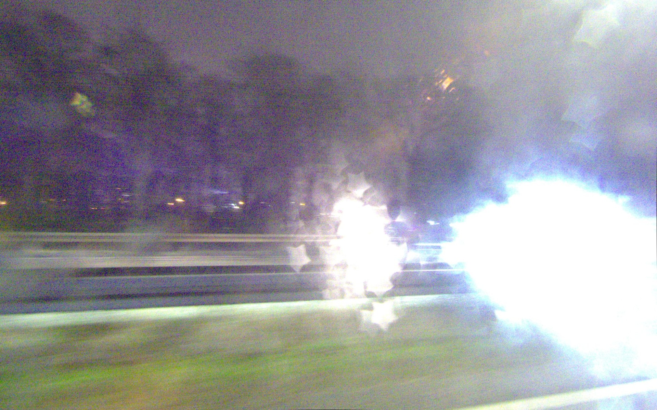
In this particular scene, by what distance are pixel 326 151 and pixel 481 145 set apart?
70.3ft

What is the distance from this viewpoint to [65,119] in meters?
23.7

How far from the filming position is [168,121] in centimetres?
1849

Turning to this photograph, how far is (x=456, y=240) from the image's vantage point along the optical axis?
11457 mm

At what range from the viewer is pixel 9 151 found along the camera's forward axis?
74.0 feet

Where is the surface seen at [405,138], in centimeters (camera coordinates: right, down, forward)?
(724, -645, 3271)

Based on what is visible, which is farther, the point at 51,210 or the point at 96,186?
the point at 96,186

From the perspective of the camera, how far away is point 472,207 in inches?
1894

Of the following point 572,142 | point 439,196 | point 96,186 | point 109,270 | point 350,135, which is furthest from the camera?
point 572,142

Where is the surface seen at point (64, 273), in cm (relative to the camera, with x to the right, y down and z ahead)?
(-613, 146, 775)

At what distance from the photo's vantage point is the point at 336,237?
1416 cm

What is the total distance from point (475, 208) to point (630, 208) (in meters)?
22.5

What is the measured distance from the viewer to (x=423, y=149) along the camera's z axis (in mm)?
35788

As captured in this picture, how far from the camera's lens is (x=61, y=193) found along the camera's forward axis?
25.1 meters

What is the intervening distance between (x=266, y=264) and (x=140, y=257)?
177 inches

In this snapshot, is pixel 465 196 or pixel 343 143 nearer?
pixel 343 143

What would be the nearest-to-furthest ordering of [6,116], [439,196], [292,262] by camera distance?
[292,262] < [6,116] < [439,196]

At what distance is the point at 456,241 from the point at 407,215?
29268 millimetres

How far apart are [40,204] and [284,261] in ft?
52.5

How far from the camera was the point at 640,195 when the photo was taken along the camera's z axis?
2441 centimetres

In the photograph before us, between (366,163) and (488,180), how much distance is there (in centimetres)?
4267

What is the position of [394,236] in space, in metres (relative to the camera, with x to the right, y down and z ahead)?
(2.08, 0.92, 11.00)
